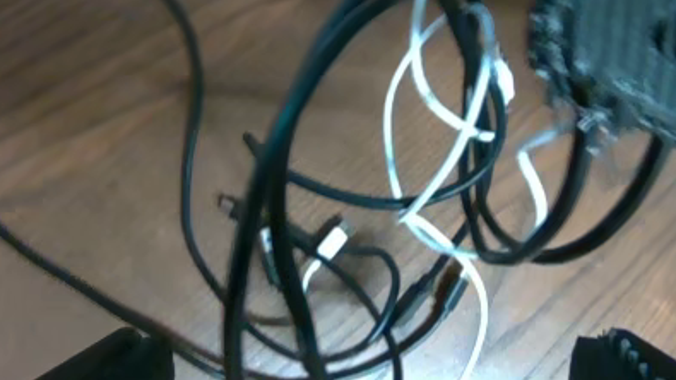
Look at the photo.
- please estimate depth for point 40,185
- 29.5 cm
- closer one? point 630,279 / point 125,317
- Point 125,317
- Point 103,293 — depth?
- 29.5 cm
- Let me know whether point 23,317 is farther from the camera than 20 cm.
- Yes
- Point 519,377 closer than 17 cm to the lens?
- No
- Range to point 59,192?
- 29.6 cm
